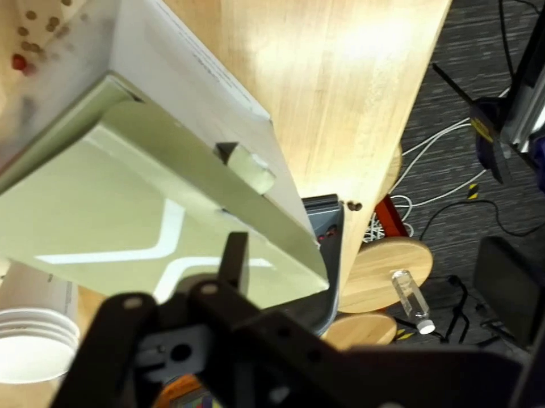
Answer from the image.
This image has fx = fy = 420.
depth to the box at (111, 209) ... 18.8 cm.
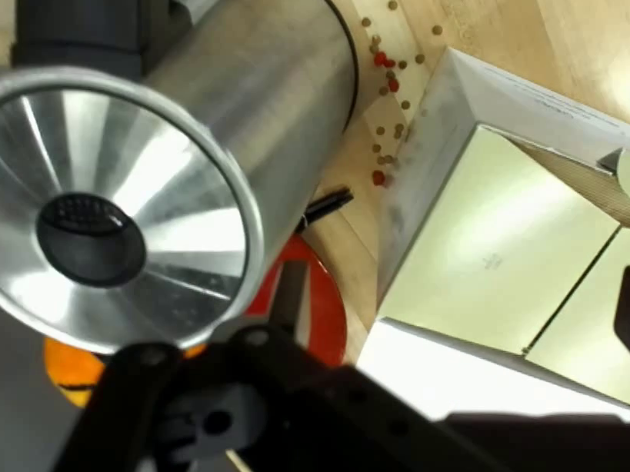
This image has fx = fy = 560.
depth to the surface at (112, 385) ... 10.0 cm.
